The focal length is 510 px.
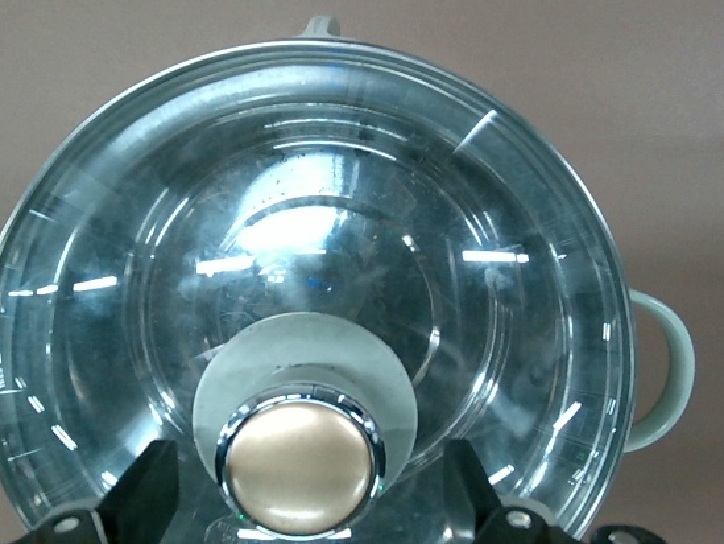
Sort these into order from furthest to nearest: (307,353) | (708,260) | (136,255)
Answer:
(708,260) → (136,255) → (307,353)

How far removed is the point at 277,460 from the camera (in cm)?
13.2

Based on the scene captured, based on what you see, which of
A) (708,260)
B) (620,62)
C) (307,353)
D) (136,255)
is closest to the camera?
(307,353)

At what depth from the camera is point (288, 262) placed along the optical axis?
0.204 metres

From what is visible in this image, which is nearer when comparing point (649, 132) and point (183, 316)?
point (183, 316)

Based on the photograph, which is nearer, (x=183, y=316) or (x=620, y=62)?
(x=183, y=316)

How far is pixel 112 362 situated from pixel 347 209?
114 mm

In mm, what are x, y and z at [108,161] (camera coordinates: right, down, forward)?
(-89, -39, 176)

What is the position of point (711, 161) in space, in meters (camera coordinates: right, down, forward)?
(0.216, -0.068, 0.321)

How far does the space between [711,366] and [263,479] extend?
1.081 feet

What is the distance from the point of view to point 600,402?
200 mm

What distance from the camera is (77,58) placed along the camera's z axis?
29.2 centimetres

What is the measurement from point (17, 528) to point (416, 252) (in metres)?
0.334

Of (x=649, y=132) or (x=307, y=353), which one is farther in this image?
(x=649, y=132)

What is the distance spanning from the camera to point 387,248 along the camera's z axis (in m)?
0.209

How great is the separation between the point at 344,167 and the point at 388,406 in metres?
0.093

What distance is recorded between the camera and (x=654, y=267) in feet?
1.081

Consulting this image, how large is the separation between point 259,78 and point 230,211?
5.3 cm

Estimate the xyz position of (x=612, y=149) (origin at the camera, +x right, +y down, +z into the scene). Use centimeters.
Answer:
(15.4, -7.5, 31.7)

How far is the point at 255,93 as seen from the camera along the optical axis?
0.176 m

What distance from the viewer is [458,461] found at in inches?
5.48

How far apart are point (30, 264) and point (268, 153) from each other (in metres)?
0.096

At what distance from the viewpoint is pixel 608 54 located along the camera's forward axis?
12.14 inches
